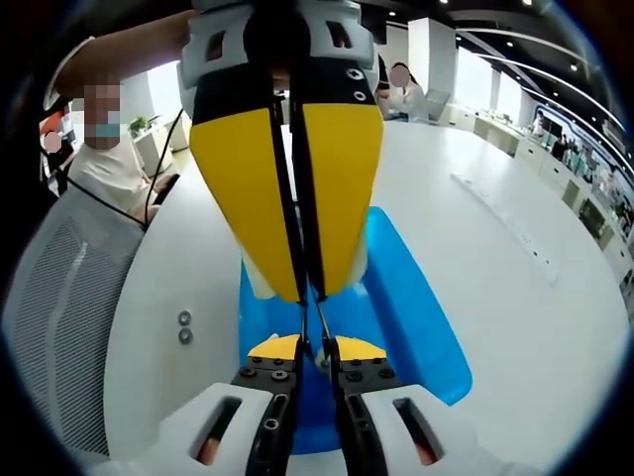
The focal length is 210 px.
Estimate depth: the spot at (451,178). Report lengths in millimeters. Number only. 339
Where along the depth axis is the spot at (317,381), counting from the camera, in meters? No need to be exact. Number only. 0.12
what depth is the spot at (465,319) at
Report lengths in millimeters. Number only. 149
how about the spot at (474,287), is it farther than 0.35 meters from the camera no
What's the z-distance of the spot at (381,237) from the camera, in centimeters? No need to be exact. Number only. 18
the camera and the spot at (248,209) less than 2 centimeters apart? no
